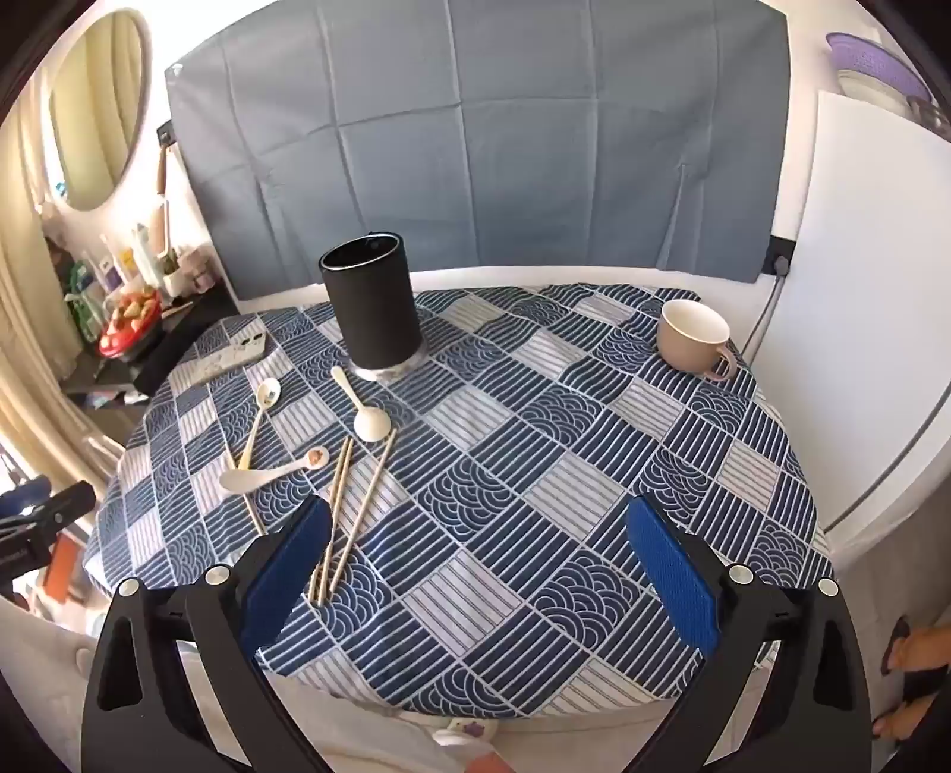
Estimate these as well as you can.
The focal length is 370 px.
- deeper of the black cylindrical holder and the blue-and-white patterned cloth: black cylindrical holder
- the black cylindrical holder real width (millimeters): 97
